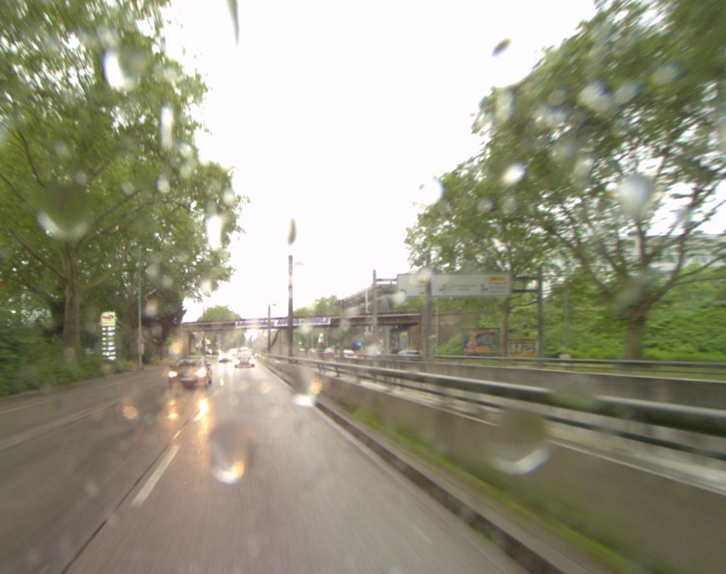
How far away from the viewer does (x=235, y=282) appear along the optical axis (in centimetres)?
5548

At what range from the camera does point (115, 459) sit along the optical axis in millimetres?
6730

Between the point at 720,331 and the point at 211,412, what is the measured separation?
180ft

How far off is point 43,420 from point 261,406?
5961 mm

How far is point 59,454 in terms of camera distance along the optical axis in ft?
23.2

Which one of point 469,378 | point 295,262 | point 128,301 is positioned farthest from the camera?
point 128,301

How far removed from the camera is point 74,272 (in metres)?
22.6

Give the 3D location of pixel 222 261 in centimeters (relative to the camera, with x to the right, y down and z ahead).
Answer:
(-1477, -277, 4917)

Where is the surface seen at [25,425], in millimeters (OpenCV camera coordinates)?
(-7462, 2980, 9085)

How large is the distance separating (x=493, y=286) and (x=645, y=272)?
9557 millimetres

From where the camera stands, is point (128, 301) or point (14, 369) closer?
point (14, 369)

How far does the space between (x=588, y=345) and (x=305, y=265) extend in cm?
3766

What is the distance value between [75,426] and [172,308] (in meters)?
52.9

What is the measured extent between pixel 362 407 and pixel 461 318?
194ft

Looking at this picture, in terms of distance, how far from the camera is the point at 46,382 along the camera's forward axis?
54.9 feet

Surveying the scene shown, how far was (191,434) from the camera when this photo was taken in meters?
8.98

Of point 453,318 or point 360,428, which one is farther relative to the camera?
point 453,318

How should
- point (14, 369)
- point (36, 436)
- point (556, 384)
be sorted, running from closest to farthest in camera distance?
1. point (36, 436)
2. point (14, 369)
3. point (556, 384)

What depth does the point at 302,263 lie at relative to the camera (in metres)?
27.5

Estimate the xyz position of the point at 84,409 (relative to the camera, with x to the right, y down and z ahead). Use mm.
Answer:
(-7882, 3381, 12074)

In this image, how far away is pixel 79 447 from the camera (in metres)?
7.62

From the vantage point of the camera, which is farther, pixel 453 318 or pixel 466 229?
pixel 453 318

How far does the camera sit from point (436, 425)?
6243 millimetres
